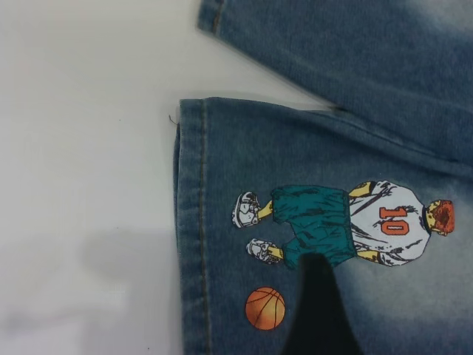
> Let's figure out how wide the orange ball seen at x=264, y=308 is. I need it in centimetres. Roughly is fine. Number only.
3
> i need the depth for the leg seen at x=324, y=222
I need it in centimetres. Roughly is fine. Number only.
32
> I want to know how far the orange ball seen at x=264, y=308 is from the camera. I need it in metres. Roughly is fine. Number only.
0.30
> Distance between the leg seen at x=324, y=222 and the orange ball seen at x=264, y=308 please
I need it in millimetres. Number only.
74
